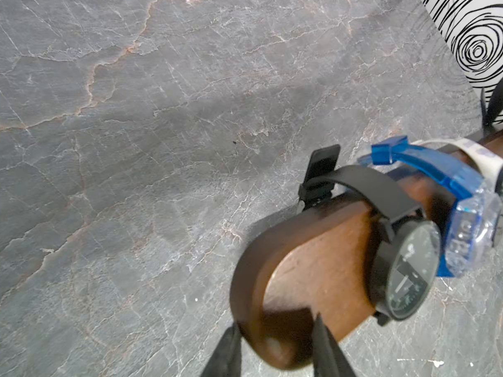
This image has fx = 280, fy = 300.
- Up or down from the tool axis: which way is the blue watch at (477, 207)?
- up
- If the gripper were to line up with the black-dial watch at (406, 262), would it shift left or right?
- right
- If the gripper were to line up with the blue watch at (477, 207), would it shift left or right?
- right
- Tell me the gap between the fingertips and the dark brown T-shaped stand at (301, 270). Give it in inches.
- 1.0 in
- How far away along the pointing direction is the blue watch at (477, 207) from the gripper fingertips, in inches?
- 1.5 in
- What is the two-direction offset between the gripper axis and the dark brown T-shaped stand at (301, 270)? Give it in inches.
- right: 0.3 in / up: 0.9 in
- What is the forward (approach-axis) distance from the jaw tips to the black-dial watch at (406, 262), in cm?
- 1.8 cm
